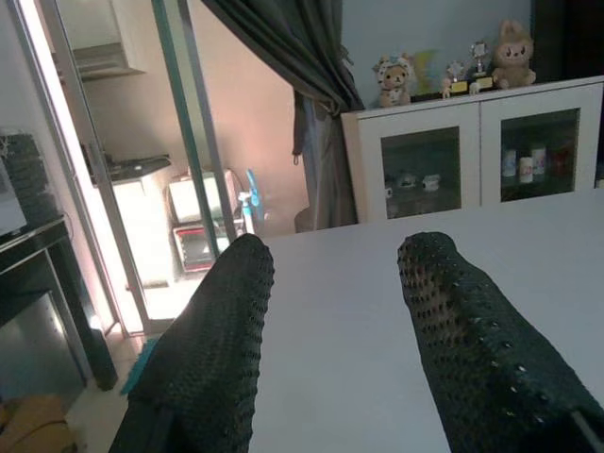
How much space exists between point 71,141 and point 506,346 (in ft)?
5.68

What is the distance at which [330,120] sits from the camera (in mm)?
1410

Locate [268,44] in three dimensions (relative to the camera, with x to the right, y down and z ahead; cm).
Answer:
(-11.5, -60.4, 127.8)

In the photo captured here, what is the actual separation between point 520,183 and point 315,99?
721mm

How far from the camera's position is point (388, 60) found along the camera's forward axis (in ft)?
4.15

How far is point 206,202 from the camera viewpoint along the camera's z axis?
155.9 cm

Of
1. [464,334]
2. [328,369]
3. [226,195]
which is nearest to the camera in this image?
[464,334]

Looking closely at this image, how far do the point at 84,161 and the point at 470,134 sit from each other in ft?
4.65

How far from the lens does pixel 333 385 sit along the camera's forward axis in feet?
1.04

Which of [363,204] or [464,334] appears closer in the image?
[464,334]

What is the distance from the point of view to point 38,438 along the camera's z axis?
905mm

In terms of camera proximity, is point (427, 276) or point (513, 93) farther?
point (513, 93)

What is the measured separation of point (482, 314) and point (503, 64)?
1.50m

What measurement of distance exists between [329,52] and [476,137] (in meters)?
0.56

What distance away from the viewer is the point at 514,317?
65 mm

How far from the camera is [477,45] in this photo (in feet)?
4.26

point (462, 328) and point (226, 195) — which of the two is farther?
point (226, 195)

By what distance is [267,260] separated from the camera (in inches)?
3.85

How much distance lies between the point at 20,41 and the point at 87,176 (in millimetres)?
493

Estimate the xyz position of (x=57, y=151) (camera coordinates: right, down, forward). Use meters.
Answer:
(-0.908, -0.278, 1.421)

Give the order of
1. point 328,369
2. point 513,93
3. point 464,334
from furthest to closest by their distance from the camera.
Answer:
point 513,93
point 328,369
point 464,334

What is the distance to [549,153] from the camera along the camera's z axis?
3.792 ft

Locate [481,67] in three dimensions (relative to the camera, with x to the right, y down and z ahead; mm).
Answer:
(611, -545, 1311)
